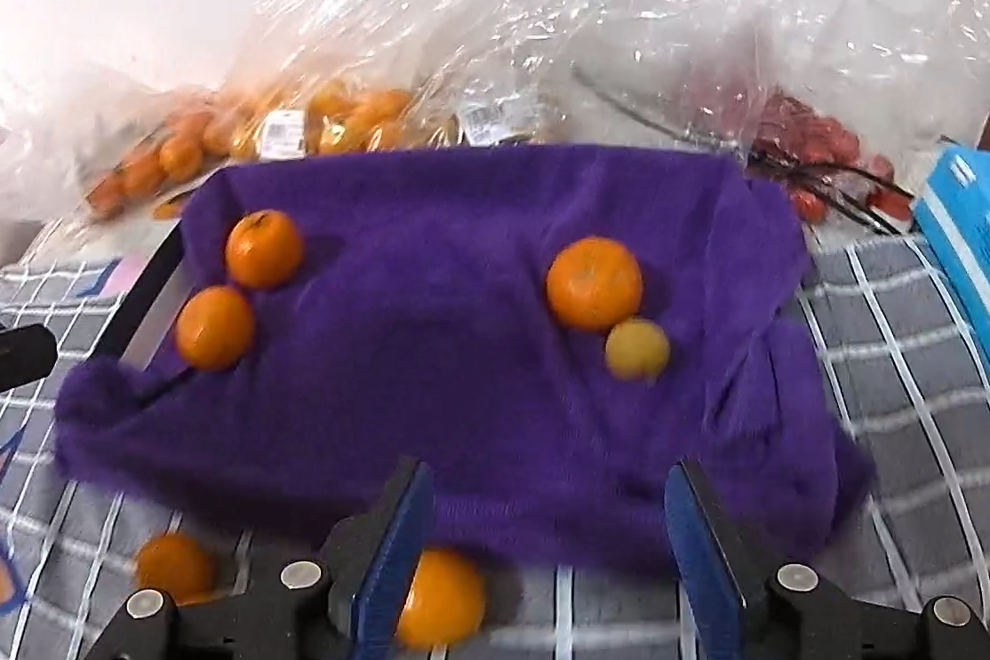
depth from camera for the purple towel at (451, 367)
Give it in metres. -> 0.234 metres.
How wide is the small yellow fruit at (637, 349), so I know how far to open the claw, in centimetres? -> 2.7 centimetres.
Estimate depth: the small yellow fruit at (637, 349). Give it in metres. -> 0.216 metres.
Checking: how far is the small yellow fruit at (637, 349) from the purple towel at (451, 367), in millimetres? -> 80 millimetres.
